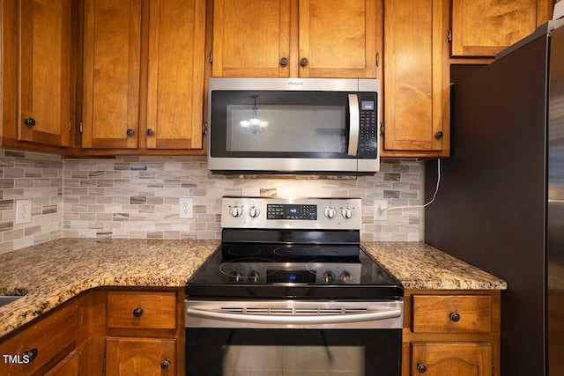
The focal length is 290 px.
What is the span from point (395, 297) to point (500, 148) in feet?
2.28

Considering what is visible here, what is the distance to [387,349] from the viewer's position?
3.46ft

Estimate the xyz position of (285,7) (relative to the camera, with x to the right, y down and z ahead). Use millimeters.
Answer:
(15, -869, 1405)

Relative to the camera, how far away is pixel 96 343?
107cm

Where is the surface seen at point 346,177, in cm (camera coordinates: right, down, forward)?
(39, -6, 174)

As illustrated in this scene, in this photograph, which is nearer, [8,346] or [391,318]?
[8,346]

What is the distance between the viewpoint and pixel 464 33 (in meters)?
1.39

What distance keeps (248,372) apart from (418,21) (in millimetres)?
1698

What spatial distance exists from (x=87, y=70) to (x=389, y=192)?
1.72 metres

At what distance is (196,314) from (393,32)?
1511 mm

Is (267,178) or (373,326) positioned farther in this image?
(267,178)

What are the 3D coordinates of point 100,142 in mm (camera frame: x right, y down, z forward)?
(-884, -224, 1426)

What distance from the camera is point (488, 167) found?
1177 mm

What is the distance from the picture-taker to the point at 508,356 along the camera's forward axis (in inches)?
41.3

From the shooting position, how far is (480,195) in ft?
4.02

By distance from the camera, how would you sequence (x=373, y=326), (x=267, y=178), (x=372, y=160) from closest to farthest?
(x=373, y=326) < (x=372, y=160) < (x=267, y=178)

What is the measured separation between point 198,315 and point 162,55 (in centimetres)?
120

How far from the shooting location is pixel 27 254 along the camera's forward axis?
4.53ft

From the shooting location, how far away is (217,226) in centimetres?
173

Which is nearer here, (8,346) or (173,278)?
(8,346)

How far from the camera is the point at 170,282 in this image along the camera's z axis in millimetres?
1068

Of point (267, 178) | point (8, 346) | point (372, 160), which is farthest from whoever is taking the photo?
point (267, 178)

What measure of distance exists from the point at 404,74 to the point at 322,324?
118cm
